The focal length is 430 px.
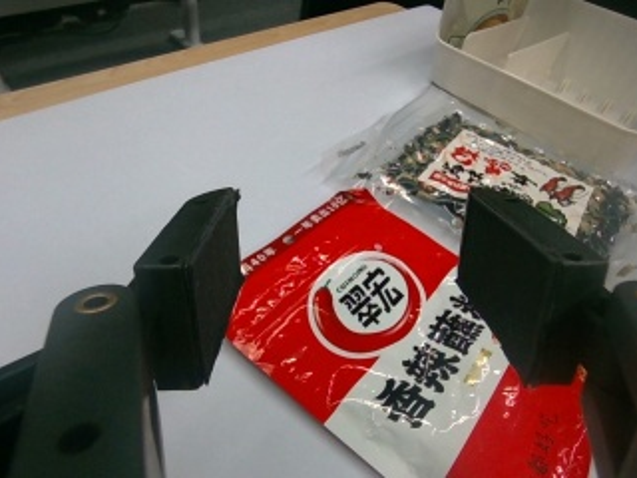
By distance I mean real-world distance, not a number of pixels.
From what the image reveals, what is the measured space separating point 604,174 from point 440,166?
0.15 m

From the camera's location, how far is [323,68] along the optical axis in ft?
1.56

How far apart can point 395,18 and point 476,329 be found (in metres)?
0.51

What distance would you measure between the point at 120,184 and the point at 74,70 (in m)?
1.67

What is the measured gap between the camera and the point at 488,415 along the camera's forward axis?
213 mm

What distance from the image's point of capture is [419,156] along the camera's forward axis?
36.0 centimetres

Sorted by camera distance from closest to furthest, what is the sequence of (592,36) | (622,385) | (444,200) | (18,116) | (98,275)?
1. (622,385)
2. (98,275)
3. (444,200)
4. (18,116)
5. (592,36)

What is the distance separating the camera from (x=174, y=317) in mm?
76

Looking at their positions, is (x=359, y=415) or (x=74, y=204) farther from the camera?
(x=74, y=204)

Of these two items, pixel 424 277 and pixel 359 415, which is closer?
pixel 359 415

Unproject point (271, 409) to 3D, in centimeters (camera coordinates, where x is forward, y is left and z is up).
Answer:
(21.6, 2.3, -8.5)

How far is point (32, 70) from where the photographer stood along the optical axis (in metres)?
1.61

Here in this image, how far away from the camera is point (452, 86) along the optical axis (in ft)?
1.47

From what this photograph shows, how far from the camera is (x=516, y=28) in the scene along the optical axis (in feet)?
1.56

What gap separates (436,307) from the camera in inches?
10.53

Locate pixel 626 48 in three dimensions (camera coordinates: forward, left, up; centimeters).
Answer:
(43.0, -31.2, 19.3)

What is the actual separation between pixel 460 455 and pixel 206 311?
0.560ft
